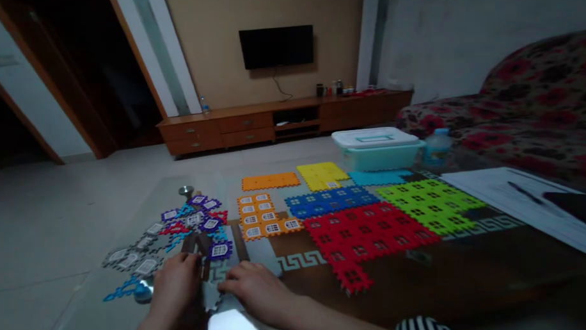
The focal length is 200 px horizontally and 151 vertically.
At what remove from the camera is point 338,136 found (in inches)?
31.78

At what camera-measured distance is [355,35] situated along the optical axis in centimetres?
308.0

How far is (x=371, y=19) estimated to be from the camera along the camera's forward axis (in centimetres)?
194.7

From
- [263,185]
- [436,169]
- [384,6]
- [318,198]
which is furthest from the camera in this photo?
[384,6]

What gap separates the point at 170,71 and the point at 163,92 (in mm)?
266

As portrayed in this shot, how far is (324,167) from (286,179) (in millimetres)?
165

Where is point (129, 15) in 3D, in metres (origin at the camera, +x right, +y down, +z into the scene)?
(-1.228, -1.496, 1.191)

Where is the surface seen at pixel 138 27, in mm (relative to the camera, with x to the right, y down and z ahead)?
(-1203, -1432, 1262)

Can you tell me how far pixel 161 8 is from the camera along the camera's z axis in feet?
4.097

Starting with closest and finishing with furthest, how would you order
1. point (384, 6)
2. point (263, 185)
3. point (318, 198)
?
point (318, 198) → point (263, 185) → point (384, 6)

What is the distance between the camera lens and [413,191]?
661mm

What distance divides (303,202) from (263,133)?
150.4 centimetres

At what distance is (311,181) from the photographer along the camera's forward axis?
28.19 inches

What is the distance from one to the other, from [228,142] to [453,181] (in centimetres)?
167.5

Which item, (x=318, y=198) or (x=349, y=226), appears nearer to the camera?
(x=349, y=226)

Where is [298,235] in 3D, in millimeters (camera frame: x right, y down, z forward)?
(13, 352, 836)

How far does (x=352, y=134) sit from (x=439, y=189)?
13.04 inches

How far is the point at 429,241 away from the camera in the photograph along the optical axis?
0.488 m

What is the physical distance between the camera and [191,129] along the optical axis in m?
1.631

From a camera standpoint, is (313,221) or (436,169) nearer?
(313,221)

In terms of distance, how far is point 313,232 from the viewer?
511 mm

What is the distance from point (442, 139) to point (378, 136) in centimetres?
18.0

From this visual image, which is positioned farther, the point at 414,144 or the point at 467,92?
the point at 467,92
